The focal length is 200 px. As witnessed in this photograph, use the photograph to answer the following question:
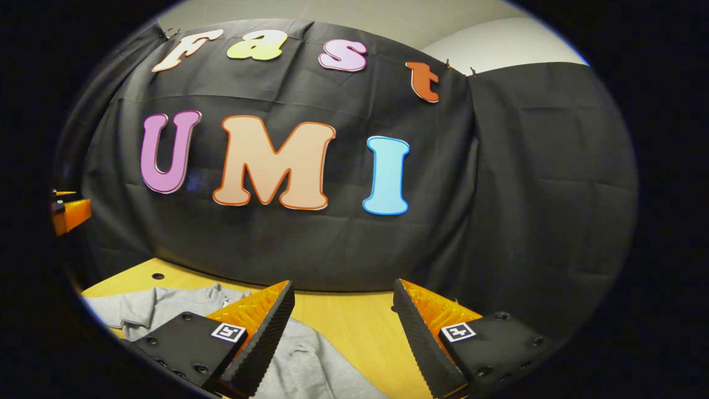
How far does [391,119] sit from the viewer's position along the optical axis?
747mm

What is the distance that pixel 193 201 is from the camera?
501 millimetres

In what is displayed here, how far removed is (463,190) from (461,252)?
32.5 centimetres

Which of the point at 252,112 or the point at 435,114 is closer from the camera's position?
the point at 252,112

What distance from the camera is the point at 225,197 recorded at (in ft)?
1.745

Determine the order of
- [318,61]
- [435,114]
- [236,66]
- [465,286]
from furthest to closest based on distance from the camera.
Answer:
[435,114] > [465,286] > [318,61] > [236,66]

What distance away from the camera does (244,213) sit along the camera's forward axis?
0.563 metres

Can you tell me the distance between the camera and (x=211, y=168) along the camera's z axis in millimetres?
510

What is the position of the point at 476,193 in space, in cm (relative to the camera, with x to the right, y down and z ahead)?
(59.6, -3.3, 83.3)

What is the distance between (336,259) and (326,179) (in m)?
0.308

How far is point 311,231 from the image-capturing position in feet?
2.043

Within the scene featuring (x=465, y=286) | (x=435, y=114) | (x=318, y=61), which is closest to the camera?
(x=318, y=61)

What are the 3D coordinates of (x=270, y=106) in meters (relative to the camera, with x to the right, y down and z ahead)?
(-0.292, -0.368, 0.574)

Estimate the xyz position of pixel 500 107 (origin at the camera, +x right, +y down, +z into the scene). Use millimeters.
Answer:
(834, -583, 768)

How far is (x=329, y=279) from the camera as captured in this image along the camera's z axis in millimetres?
643

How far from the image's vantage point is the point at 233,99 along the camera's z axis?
0.511 metres

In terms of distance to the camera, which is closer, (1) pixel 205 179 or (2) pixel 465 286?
(1) pixel 205 179

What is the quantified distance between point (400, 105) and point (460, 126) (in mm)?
371

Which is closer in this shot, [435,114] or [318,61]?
[318,61]

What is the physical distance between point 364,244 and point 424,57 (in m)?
1.271

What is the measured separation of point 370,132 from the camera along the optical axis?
27.99 inches

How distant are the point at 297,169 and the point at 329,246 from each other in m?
0.303

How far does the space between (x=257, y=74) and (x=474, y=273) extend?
1303 mm
